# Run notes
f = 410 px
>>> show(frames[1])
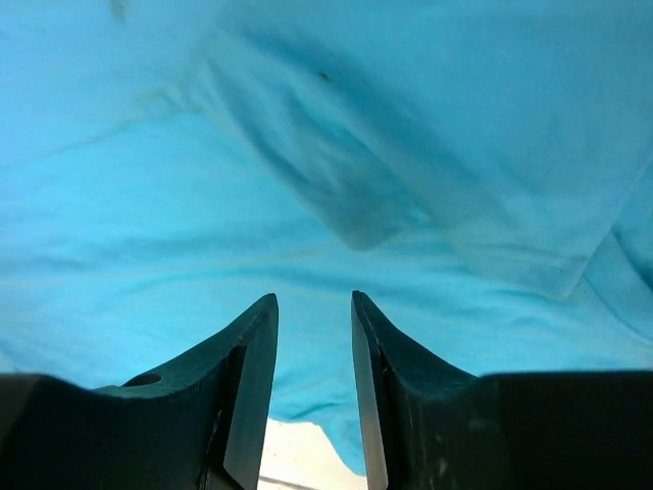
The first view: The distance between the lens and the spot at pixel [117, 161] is 0.209 m.
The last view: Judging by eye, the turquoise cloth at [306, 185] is 0.180 m from the camera.
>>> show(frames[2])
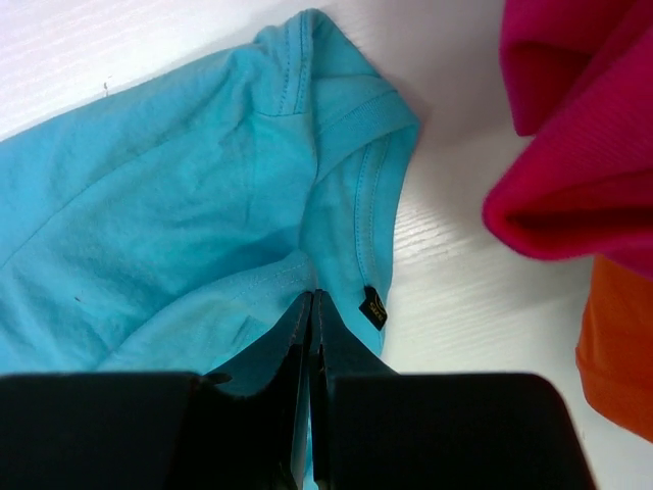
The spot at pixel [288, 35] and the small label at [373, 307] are 0.131 m apart.
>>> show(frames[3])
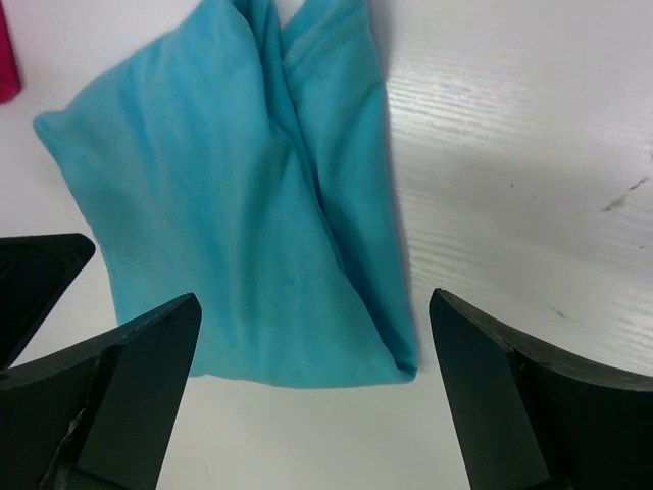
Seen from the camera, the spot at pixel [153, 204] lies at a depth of 0.259 m.
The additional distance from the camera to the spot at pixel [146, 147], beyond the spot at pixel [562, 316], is 0.073 m.
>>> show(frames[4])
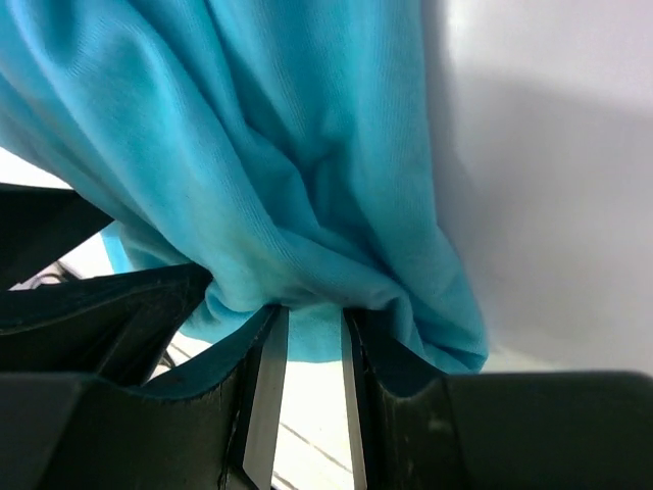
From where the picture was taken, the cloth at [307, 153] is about 0.117 m away.
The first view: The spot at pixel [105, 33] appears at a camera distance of 0.165 m.
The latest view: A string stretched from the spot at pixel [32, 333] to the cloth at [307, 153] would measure 0.093 m.
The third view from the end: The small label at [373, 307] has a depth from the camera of 0.207 m.
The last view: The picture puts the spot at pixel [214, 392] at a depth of 0.062 m.
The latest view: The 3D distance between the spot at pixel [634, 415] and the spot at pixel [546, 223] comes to 0.065 m.
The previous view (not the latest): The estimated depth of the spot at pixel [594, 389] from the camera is 0.060 m.
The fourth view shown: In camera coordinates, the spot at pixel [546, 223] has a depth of 0.088 m.
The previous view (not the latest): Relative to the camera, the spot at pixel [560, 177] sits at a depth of 0.161 m.
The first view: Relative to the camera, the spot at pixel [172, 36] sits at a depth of 0.159 m.
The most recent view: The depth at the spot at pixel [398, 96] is 0.093 m.
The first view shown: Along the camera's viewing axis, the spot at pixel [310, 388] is 0.275 m out.
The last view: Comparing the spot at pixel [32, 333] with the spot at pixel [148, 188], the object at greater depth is the spot at pixel [148, 188].
